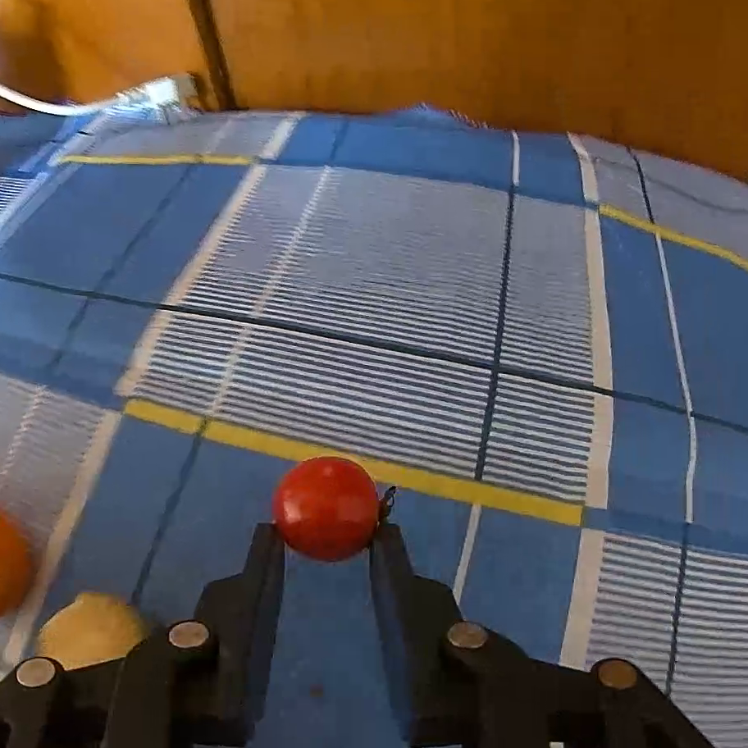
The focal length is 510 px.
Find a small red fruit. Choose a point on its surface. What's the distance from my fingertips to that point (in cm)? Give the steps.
Where the fingertips would meet: pixel (330, 543), depth ≈ 12.9 cm
Small red fruit: pixel (325, 503), depth ≈ 11.1 cm
Ahead = object depth - fingertip depth = 11.1 - 12.9 = -1.8 cm
Right of the fingertips ≈ -0.1 cm
Down from the fingertips ≈ -1.5 cm
Straight-line distance = √(ahead² + right² + down²) = √((-1.8)² + (-0.1)² + (-1.5)²) = 2.3 cm
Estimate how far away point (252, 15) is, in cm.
25.0
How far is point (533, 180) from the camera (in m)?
0.223
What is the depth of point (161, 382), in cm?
18.3
